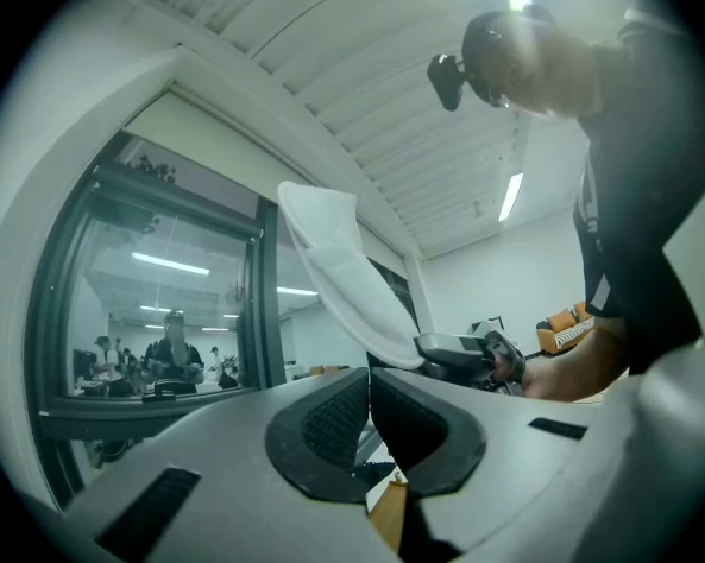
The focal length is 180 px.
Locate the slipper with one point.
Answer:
(337,266)

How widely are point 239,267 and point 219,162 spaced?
0.576 meters

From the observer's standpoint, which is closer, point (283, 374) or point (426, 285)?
point (283, 374)

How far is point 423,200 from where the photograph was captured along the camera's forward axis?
7.854 ft

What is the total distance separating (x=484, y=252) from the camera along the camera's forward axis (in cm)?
327.2

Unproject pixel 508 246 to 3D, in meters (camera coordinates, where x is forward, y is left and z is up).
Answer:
(3.023, -3.319, 0.767)

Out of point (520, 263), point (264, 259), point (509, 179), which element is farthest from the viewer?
point (520, 263)

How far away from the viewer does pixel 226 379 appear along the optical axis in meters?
0.595

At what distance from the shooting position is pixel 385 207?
2350mm

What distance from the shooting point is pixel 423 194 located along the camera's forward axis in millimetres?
2285

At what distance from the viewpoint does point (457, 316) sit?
10.684 feet

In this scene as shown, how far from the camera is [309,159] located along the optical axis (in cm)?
127.3

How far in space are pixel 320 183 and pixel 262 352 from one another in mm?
1442

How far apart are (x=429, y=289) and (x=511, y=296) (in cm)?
172.2

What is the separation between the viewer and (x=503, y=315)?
2.820 metres

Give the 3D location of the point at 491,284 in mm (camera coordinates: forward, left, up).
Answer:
(3066, -2832, -57)

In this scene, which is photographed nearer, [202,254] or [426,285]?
[202,254]

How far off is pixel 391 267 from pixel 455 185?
1531 millimetres
